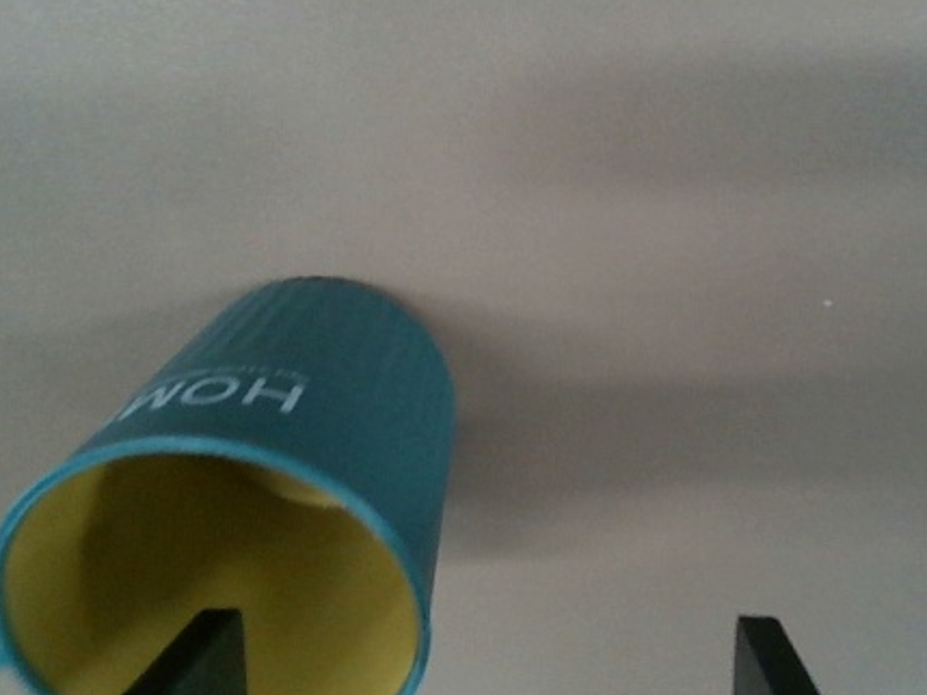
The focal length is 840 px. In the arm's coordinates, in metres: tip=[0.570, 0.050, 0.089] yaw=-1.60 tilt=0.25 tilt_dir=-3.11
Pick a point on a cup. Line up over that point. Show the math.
Cup: pixel (160, 529)
Going straight down, the gripper lands at: (507, 420)
Gap right in the image: about -0.088 m
Gap up in the image: about -0.008 m
Image right, in the arm's axes = (cos(yaw), sin(yaw)) = (cos(-1.60), sin(-1.60)) = (-0.029, -1.000)
Image up, in the arm's axes = (-sin(yaw), cos(yaw)) = (1.000, -0.029)
Move = gap right * image right + gap up * image up = -0.088 * (-0.029, -1.000) + (-0.008) * (1.000, -0.029) = (-0.005, 0.088) m
Target = tip + move = (0.570, 0.050) + (-0.005, 0.088) = (0.565, 0.138) m
Distance to move = sqrt((-0.005)^2 + 0.088^2) = 0.088 m
Already lined up (within 0.02 m)? 0.088 >= 0.02, so no
